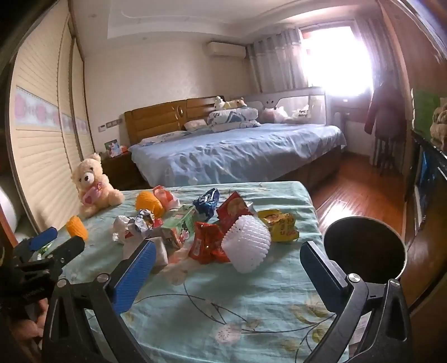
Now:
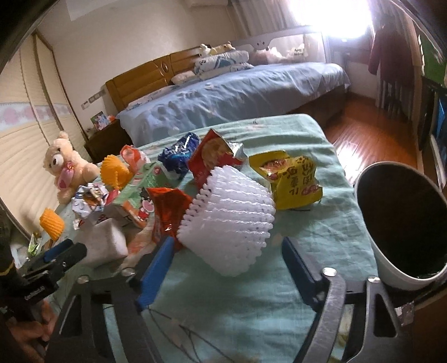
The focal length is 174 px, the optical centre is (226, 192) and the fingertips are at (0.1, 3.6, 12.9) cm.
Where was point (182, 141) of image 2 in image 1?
[209, 193]
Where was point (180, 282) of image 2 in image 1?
[211, 279]
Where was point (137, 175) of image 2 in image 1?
[176, 211]
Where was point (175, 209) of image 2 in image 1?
[211, 237]
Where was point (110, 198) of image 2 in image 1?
[157, 223]
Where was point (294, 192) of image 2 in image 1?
[282, 233]
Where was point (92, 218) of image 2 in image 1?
[144, 234]
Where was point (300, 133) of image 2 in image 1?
[291, 197]
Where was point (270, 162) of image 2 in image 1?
[270, 215]
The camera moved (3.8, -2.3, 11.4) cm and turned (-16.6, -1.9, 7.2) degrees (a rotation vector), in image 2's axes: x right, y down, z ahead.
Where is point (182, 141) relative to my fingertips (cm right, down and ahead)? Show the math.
Same point in image 1: (209, 193)
Lens distortion: too large to triangulate
Depth by eye ≈ 27.1 cm
Right of the camera ≈ -7.3 cm
Down from the camera ≈ -8.5 cm
From the fingertips = (right, down, depth) − fingertips = (-7.3, -8.5, 27.1) − (0.1, 3.6, 12.9) = (-7.4, -12.1, 14.2) cm
If I closed now, would that point be between the fingertips? no
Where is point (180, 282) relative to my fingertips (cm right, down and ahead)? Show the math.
Same point in image 1: (211, 279)
Lens distortion: significant, but it mostly cancels in the depth
With the camera's turn undone = (211, 279) rotated by (16.6, 1.9, -7.2) degrees = (225, 223)
Parallax in y = 223 − 282 = -59 px
Pixels from centre = 223 − 192 = 31 px
Depth = (focal length × move down − pixels from centre × move ahead) ÷ parallax = (174 × (-2.3) − 31 × 11.4) ÷ (-59) = (-400.2 − 353.4) ÷ (-59) = -753.6 ÷ (-59) = 12.8 cm
Right of the camera ≈ -3.9 cm
Down from the camera ≈ 7.6 cm
From the fingertips = (right, down, depth) − fingertips = (-3.9, 7.6, 12.8) − (0.1, 3.6, 12.9) = (-4.0, 4.0, -0.1) cm
If I closed now, would that point be between the fingertips? no
